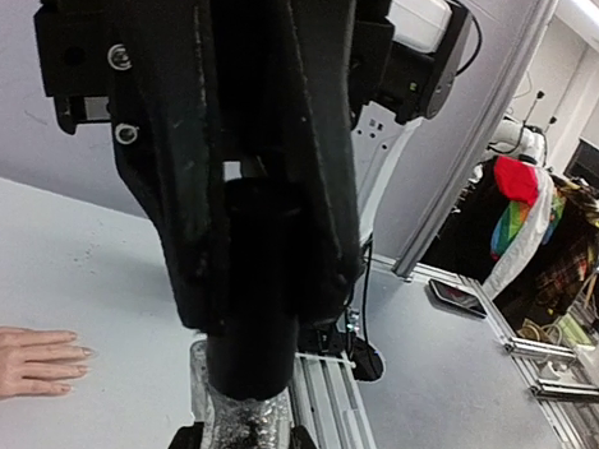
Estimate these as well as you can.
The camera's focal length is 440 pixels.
- I'd like the distance from the camera to the spot at (170, 433).
- 394 millimetres.
- Between the spot at (450, 435) and the spot at (105, 398), which is nearer the lens?
- The spot at (105, 398).
- is the spot at (544, 79) behind the spot at (22, 149) depth-wise
- Yes.
- Which is nearer to the camera, would you say: the spot at (457, 38) or the spot at (349, 339)?
- The spot at (457, 38).
- What is the true 3D distance from the spot at (450, 435) to the spot at (105, 398)?
- 457 millimetres.
- Give an estimate of the distance between the spot at (544, 79) and the spot at (457, 38).
- 5359 millimetres.
